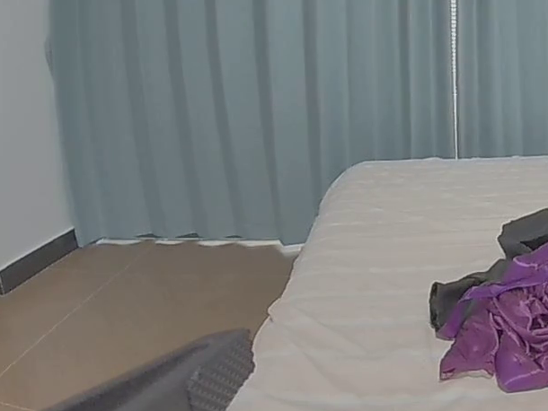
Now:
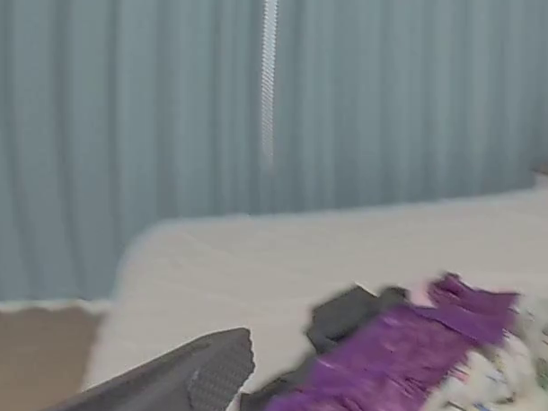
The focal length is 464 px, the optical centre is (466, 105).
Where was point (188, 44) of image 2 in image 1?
[378, 2]
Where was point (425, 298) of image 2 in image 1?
out of view
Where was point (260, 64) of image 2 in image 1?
[447, 17]
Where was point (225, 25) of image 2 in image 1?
out of view
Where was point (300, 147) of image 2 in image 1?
[487, 97]
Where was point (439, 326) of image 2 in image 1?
out of view
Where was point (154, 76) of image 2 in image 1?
[348, 33]
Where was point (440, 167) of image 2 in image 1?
out of view
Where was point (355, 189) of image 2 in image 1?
[540, 139]
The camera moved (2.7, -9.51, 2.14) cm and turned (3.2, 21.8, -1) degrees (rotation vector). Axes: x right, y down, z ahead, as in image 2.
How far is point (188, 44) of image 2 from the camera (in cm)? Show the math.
In image 1: (378, 2)
Lens distortion: too large to triangulate
Depth by eye ≈ 146.4 cm
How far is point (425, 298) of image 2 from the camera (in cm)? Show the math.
In image 1: out of view, so can't triangulate
Depth by eye ≈ 71.4 cm
